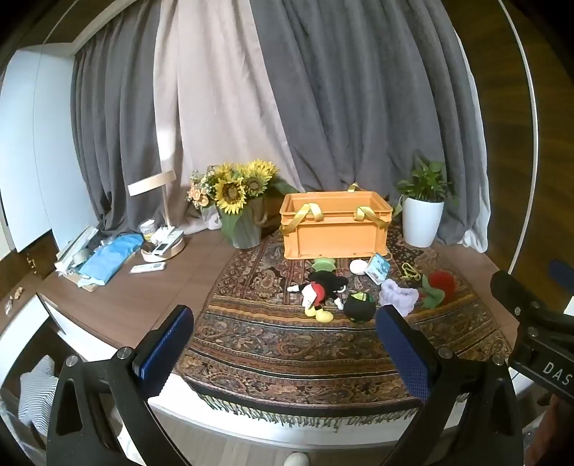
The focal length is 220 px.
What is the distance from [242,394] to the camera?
0.919 ft

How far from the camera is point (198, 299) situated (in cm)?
49.5

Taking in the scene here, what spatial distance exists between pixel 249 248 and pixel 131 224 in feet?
2.054

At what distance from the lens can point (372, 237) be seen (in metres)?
0.558

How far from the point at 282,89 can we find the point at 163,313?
749 millimetres

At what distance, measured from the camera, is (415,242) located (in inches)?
23.87

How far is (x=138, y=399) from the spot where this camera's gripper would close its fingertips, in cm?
9.9

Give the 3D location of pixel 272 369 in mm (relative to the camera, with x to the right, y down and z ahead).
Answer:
(-19, 206, 319)

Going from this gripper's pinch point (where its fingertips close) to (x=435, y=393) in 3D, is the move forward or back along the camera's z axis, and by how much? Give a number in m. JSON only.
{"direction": "back", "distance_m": 0.086}

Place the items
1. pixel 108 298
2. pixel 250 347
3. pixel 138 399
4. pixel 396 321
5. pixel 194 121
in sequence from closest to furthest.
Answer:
1. pixel 138 399
2. pixel 396 321
3. pixel 250 347
4. pixel 108 298
5. pixel 194 121

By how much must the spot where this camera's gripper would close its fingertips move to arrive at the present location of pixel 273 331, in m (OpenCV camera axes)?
(-0.021, 0.132, 0.264)

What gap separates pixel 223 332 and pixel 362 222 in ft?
1.370

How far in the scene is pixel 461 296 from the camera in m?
0.387

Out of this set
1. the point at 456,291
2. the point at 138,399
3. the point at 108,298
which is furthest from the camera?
the point at 108,298

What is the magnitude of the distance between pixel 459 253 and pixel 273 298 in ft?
1.944

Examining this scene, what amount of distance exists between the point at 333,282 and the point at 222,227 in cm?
33.8

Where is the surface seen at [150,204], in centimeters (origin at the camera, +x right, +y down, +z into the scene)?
(-61.0, -17.5, 85.5)

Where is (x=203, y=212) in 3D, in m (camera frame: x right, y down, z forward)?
(-0.326, -0.126, 0.845)

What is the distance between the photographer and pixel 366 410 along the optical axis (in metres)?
0.233

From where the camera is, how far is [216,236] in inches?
32.12

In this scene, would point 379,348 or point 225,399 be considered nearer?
point 225,399

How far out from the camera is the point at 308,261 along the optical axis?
60.0cm

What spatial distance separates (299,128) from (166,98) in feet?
1.712

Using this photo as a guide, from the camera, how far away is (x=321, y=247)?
0.590 m

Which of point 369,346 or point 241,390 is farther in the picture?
point 369,346

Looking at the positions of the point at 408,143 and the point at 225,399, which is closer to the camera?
the point at 225,399

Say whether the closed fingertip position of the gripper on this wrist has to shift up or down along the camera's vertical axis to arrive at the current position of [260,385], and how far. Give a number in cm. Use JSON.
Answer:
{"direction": "down", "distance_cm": 18.8}
